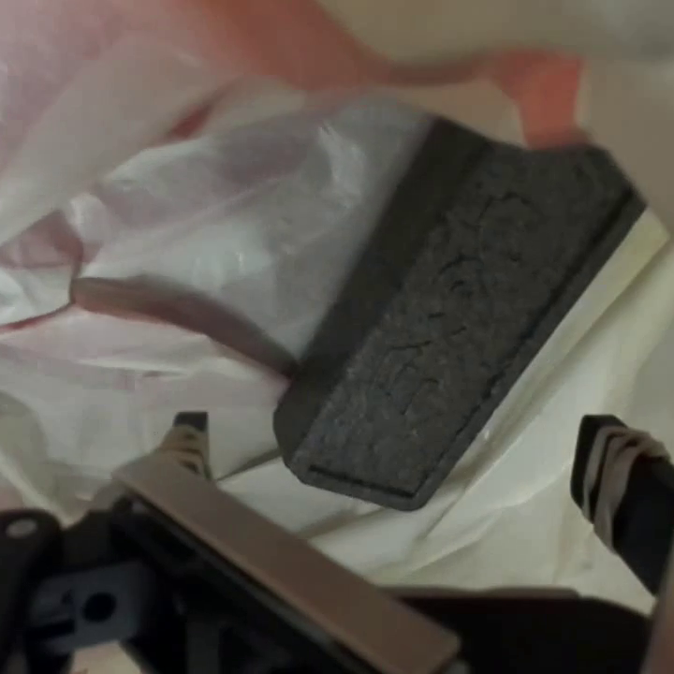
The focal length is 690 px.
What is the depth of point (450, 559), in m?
0.27
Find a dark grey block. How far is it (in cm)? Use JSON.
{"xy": [505, 223], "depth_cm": 18.0}
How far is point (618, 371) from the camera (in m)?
0.24
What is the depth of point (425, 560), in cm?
27.2
